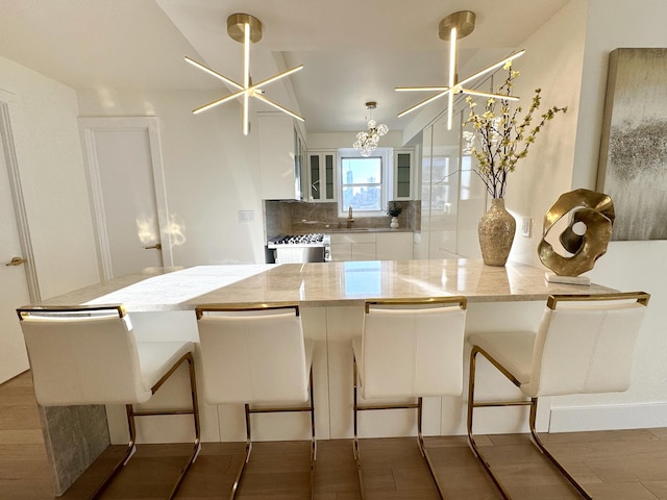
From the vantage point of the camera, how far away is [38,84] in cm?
243

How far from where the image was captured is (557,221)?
1374 mm

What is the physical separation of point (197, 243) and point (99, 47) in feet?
5.64

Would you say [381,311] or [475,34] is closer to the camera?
[381,311]

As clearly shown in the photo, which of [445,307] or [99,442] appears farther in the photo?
[99,442]

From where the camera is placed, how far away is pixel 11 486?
1354 millimetres

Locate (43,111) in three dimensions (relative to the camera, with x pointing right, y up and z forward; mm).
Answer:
(-2520, 1199, 2482)

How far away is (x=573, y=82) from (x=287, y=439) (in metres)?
2.37

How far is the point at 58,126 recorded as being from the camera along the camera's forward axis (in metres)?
2.62

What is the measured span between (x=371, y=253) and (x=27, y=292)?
3.91m

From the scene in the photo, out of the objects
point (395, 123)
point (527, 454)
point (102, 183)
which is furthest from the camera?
point (395, 123)

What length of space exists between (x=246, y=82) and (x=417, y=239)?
3.57 meters

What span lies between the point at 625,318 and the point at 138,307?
184 cm

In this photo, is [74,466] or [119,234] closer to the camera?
[74,466]

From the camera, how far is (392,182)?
5027 mm

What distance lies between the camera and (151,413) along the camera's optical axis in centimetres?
150

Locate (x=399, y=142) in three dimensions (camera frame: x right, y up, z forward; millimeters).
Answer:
(1126, 1836, 4867)

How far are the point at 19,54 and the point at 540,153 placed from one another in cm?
369

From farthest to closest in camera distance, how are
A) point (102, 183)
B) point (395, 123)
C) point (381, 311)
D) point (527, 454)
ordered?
point (395, 123), point (102, 183), point (527, 454), point (381, 311)

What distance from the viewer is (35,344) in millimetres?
1028

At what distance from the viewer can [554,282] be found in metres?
1.34

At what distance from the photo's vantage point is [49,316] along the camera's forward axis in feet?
3.38

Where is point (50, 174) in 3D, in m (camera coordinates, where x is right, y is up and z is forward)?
(-2.50, 0.67, 2.52)
